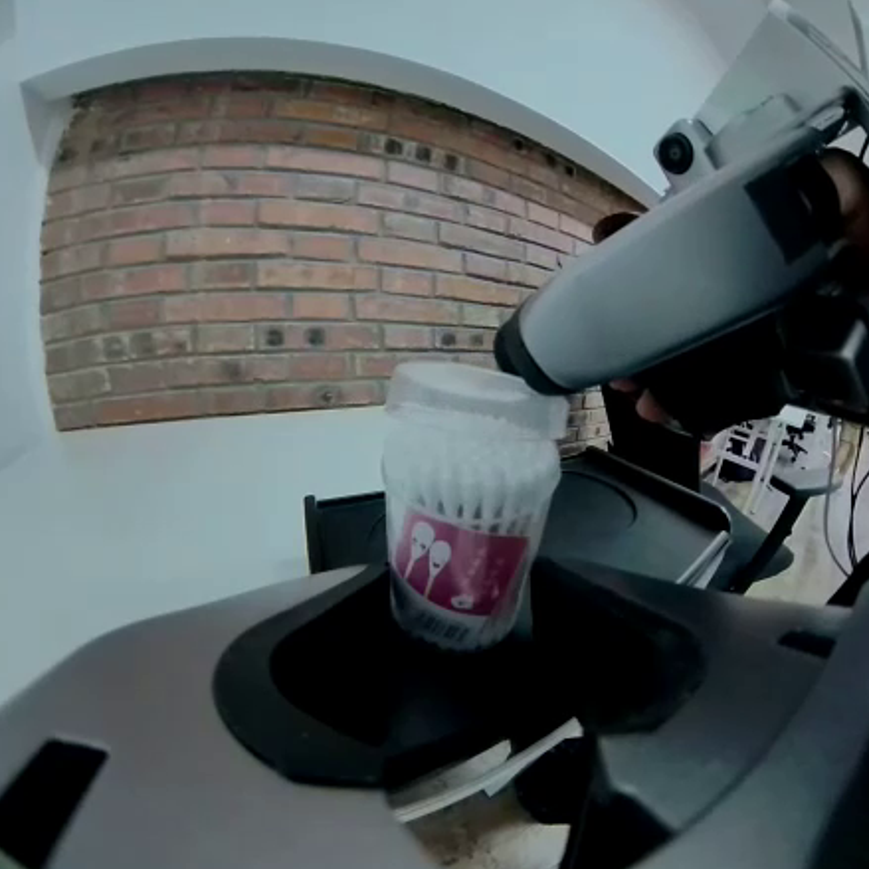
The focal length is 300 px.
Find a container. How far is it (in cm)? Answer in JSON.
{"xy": [472, 468], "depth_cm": 6.8}
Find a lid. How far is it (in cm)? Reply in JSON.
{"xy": [487, 388], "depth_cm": 7.1}
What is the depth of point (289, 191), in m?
0.434
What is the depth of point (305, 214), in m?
0.462
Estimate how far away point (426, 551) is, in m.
0.076
